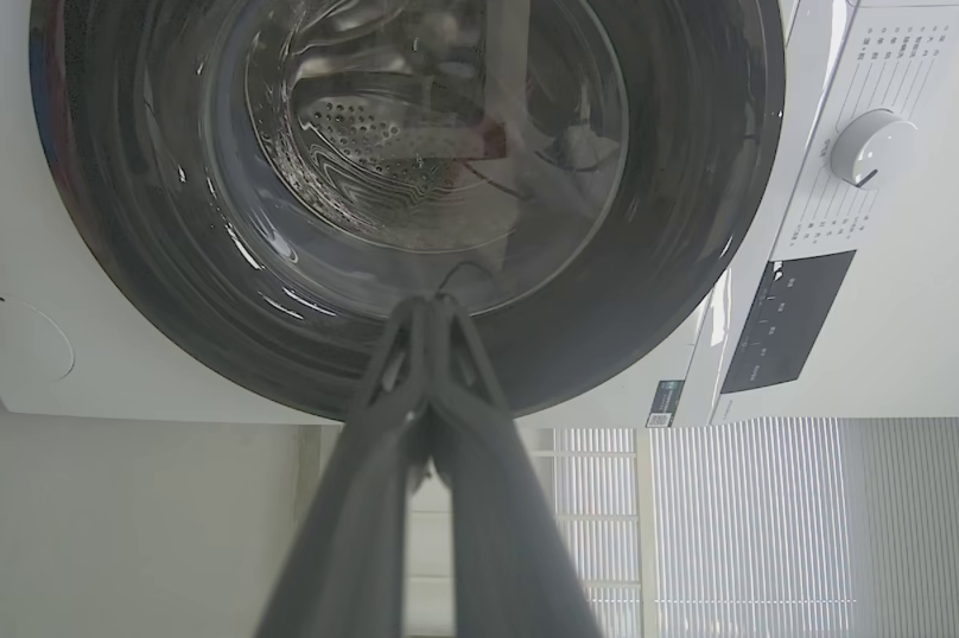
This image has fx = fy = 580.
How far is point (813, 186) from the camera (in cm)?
44.5
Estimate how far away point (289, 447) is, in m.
1.569
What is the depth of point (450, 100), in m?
0.448
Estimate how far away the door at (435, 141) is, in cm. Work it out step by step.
Physical size: about 48.9 cm
Edge pixels: (42, 141), (778, 141)
Apparent size = 778 - 42 = 736 px
Depth = focal length * physical size / apparent size = 580 * 48.9 / 736 = 38.5 cm
